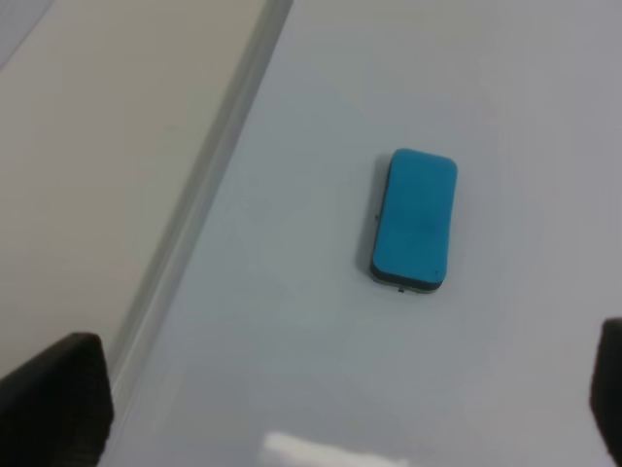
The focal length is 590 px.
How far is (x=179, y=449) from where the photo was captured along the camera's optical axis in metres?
0.320

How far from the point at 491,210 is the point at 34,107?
1.172ft

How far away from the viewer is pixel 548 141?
0.468 meters

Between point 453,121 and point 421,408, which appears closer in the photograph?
point 421,408

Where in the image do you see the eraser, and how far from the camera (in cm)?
(415, 219), 39.4 cm

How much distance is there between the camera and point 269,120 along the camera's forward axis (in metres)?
0.473

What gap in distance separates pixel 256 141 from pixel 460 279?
18.6 centimetres

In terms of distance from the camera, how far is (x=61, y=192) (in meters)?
0.419

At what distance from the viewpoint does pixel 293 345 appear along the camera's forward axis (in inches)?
14.37

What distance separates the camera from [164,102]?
0.480m

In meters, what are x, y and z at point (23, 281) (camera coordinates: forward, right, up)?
(0.372, -0.178, -0.032)

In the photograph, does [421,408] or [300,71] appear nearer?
[421,408]

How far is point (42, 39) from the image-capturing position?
508mm

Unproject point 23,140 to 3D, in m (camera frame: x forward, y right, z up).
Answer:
(0.443, -0.212, 0.066)

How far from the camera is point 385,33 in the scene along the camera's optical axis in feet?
1.718

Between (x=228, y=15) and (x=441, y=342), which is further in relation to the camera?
(x=228, y=15)

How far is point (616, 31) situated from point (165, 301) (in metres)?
0.461

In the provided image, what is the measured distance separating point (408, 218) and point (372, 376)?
10.6cm
